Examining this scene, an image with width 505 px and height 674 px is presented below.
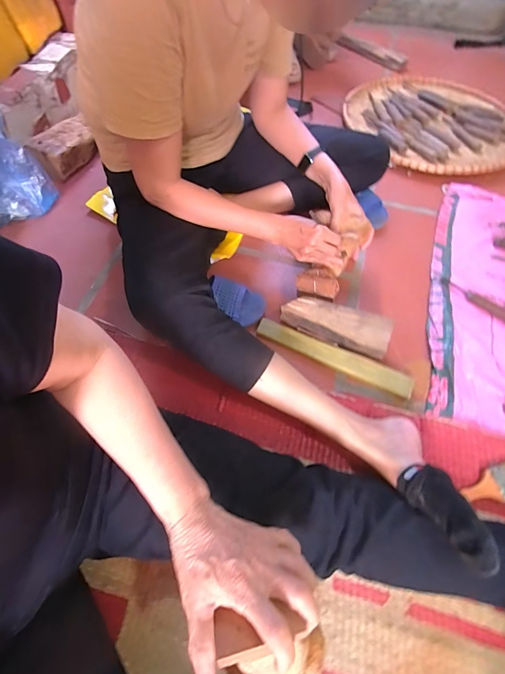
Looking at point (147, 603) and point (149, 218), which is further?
point (149, 218)

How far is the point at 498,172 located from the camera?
0.86 m

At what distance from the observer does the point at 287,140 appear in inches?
28.31

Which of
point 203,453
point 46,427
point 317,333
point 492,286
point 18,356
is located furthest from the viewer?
point 492,286

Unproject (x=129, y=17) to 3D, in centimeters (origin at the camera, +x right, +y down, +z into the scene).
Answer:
(-14.6, -37.8, 37.1)

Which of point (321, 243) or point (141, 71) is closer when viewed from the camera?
point (141, 71)

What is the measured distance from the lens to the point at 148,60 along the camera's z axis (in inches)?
15.97

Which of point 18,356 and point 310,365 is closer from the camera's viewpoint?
point 18,356

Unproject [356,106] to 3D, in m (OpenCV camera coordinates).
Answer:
(0.321, -0.719, 1.018)

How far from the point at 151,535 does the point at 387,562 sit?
0.29 m

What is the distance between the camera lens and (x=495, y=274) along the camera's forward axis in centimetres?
71.7

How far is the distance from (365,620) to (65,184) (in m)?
1.03

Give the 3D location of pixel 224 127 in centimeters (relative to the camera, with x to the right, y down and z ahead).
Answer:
(-5.7, -41.4, 63.5)

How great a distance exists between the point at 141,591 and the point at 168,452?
9.90 inches

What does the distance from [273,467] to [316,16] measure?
1.88m

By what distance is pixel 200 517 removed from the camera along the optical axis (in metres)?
0.33

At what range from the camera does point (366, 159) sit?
2.360 feet

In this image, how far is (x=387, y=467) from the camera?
463 mm

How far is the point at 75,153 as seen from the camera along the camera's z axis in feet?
2.55

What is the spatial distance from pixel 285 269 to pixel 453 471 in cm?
46.6

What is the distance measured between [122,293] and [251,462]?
43.7 centimetres

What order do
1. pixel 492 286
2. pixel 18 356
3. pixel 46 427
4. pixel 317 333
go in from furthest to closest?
pixel 492 286 > pixel 317 333 > pixel 46 427 > pixel 18 356

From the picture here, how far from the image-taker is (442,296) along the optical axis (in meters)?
0.68
